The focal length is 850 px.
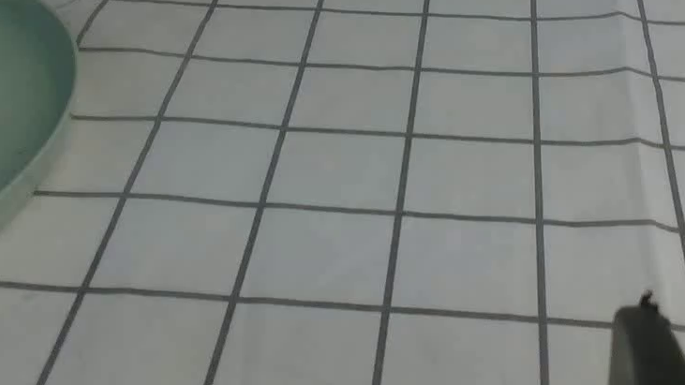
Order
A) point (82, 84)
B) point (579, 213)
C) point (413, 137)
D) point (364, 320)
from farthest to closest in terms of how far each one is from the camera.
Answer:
point (82, 84)
point (413, 137)
point (579, 213)
point (364, 320)

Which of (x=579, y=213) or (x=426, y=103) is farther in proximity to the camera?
(x=426, y=103)

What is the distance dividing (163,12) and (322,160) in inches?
4.83

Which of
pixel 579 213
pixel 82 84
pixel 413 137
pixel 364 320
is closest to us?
pixel 364 320

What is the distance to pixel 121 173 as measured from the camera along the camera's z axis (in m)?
0.308

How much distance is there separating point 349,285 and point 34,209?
114 mm

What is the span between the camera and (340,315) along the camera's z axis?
0.258 m

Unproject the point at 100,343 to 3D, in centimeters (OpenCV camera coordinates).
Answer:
(-7.1, 4.4, 25.8)

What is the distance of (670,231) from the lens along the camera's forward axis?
0.890 feet

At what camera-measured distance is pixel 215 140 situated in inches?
12.48

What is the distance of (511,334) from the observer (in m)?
0.249

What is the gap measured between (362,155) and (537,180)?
0.207 feet

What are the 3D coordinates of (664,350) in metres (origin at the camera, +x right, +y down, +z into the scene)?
(0.036, 0.018, 0.094)

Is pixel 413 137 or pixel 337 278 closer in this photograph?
pixel 337 278

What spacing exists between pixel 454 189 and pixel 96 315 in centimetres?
12.2

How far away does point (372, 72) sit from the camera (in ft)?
1.114

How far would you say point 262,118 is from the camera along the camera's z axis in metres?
0.325

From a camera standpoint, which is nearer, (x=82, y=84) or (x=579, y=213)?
(x=579, y=213)

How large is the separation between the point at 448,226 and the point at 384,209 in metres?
0.023

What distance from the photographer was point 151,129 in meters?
0.323

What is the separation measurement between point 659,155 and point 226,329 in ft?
0.530

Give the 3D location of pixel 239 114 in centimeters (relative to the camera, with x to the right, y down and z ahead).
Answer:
(-3.9, -3.0, 32.7)

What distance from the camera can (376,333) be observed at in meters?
0.252
